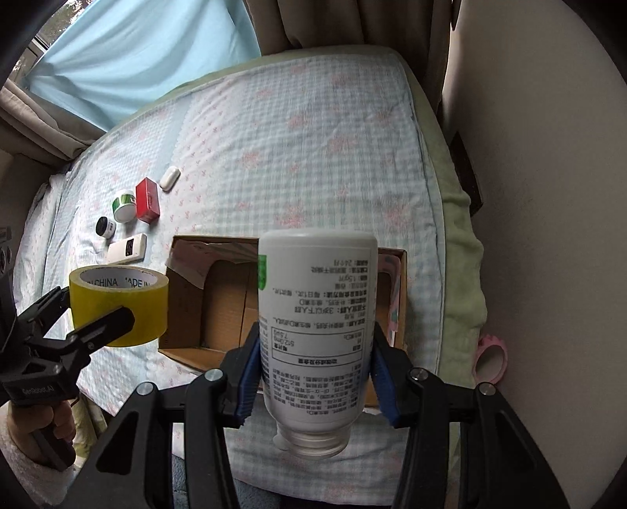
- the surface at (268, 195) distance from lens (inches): 15.7
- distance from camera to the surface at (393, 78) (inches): 15.6
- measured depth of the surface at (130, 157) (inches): 20.8
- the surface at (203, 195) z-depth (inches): 17.0
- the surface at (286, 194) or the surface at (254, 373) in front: surface at (254, 373)
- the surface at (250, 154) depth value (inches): 16.7
